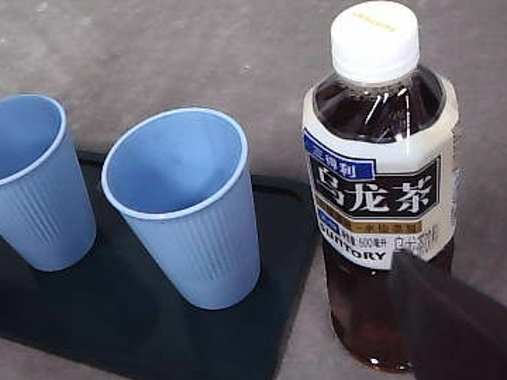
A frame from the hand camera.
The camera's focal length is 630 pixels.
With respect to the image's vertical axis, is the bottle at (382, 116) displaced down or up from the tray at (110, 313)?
up
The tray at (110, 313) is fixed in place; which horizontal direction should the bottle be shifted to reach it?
left
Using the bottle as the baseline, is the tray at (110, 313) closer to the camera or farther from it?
farther
